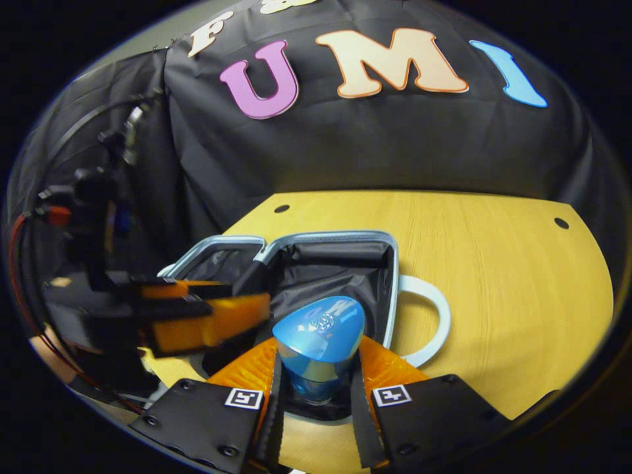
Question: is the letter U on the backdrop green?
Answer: No, it's purple-pink

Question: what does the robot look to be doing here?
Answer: Packing or unpacking a case

Question: Relative to the camera, is pixel x=288, y=160 farther off than pixel x=272, y=102? Answer yes or no.
Answer: Yes

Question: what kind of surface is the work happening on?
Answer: It's a light wood-grain tabletop with black fabric hung behind it.

Question: camera to pixel x=313, y=187 distance pls
Use inches. Answer in a sentence.
Answer: The distance between the camera and pixel x=313, y=187 comes out to 29.2 inches.

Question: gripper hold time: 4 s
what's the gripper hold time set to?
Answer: 4 s

Question: For this image, determine the depth of the spot at x=318, y=345. Use inches. Answer in a sentence.
Answer: The spot at x=318, y=345 has a depth from the camera of 3.1 inches.

Question: Distance of pixel x=365, y=349 from the lens, in inches? Answer in a sentence.
Answer: The distance between the camera and pixel x=365, y=349 comes out to 4.3 inches.

